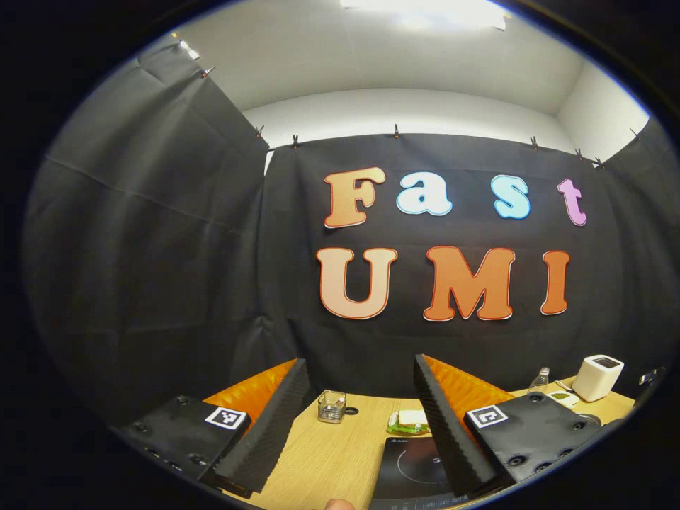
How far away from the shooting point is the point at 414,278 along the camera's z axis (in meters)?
0.78

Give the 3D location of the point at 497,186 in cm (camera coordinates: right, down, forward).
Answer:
(64.0, -32.4, 72.6)

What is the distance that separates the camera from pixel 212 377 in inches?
21.37

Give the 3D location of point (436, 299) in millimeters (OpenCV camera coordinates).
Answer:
(342, 179, 738)

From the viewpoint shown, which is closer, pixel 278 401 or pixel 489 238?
pixel 278 401

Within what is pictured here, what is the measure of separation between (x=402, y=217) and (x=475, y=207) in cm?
30.0

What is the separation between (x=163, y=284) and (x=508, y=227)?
115.9cm

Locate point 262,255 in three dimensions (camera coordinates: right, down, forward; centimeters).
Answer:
(-33.2, 0.1, 92.8)

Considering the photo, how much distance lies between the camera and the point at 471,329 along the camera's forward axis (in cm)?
69.2

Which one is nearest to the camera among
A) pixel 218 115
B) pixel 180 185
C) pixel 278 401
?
pixel 278 401

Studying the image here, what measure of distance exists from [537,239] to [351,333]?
2.840ft

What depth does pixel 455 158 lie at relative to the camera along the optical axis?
2.668 feet

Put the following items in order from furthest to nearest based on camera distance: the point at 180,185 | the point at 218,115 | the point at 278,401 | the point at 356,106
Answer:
the point at 356,106, the point at 218,115, the point at 180,185, the point at 278,401

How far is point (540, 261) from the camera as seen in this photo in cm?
63.4

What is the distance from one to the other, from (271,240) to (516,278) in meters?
1.03

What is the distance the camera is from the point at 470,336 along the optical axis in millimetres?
689

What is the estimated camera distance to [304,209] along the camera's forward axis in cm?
97.6

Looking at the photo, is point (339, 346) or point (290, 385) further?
point (339, 346)

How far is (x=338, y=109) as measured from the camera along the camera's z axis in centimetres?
175.4

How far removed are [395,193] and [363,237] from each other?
0.804ft

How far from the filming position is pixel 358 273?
33.18 inches

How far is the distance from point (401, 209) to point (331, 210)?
0.945ft

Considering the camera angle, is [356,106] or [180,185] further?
[356,106]
